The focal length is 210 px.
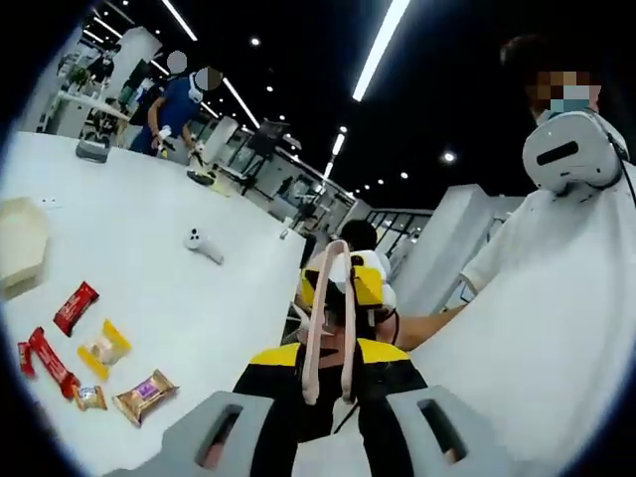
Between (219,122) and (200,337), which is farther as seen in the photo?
(219,122)

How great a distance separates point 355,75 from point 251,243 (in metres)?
2.814

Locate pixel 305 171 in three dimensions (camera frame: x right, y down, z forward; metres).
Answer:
(-0.460, -1.882, 5.191)

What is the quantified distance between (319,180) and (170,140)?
434.9 cm

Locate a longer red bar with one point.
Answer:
(48, 360)

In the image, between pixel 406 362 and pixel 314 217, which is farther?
pixel 314 217

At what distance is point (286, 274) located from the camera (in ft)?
2.596

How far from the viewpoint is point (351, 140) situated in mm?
4113

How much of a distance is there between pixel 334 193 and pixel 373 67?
3689mm

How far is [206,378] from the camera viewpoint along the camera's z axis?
0.701 feet

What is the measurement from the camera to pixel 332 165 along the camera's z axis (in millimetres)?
5155

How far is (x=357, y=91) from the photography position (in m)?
2.152

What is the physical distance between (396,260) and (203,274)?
3033 mm

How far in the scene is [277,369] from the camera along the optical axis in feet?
0.268

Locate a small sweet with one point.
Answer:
(90,397)

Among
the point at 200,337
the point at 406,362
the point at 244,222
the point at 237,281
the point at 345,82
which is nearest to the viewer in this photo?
the point at 406,362

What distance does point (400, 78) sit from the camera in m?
1.824

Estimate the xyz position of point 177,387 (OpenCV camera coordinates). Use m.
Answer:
(-0.181, 0.176, 0.167)

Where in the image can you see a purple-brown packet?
(144, 391)

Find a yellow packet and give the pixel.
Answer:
(104, 350)

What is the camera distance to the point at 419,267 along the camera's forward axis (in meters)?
2.499

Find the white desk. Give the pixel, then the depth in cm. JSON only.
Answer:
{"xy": [180, 308], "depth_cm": 29.4}
